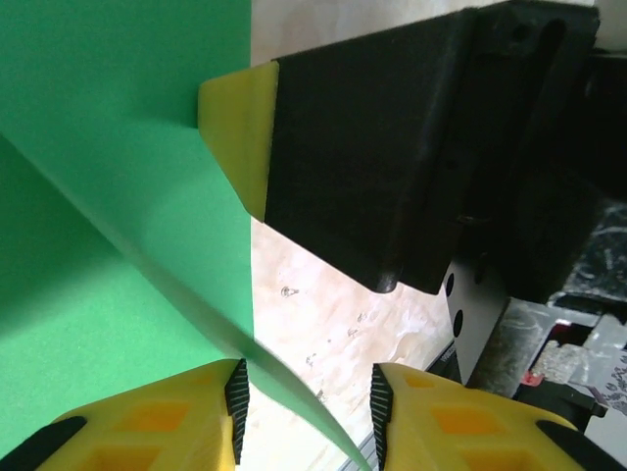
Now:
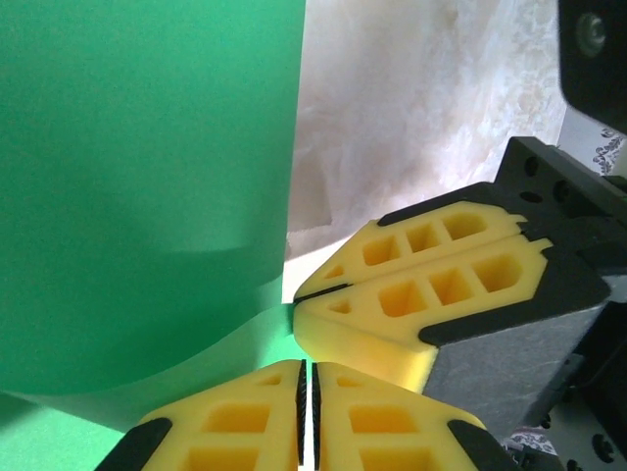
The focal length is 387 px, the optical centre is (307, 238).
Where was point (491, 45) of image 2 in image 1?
out of view
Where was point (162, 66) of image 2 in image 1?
out of view
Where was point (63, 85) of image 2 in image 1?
out of view
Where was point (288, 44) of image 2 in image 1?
out of view
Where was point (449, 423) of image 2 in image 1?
on the gripper
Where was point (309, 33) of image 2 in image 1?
out of view
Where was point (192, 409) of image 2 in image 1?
on the gripper
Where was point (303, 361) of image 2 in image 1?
on the gripper
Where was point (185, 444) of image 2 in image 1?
on the gripper
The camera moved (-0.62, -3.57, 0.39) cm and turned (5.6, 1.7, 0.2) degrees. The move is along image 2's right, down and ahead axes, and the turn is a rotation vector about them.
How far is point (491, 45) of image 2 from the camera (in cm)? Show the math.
In image 1: out of view, so can't triangulate
Estimated depth ≈ 22.5 cm
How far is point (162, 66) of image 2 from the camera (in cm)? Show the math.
In image 1: out of view, so can't triangulate
Estimated depth ≈ 8.3 cm
